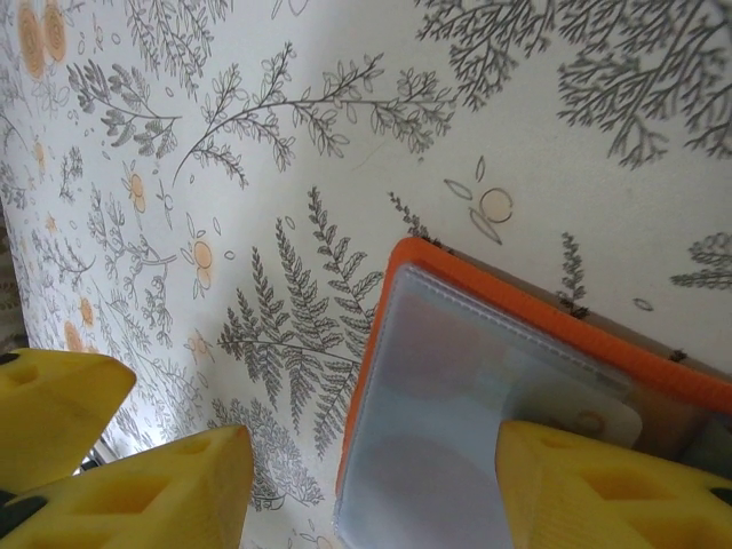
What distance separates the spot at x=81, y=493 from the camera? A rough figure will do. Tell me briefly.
Around 6 cm.
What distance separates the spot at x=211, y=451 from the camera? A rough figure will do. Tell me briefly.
Around 8 cm.
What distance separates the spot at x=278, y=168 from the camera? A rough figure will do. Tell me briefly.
Around 14 cm.
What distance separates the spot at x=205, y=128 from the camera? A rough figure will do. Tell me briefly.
Around 16 cm.
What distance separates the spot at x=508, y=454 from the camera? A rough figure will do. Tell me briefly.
Around 9 cm.
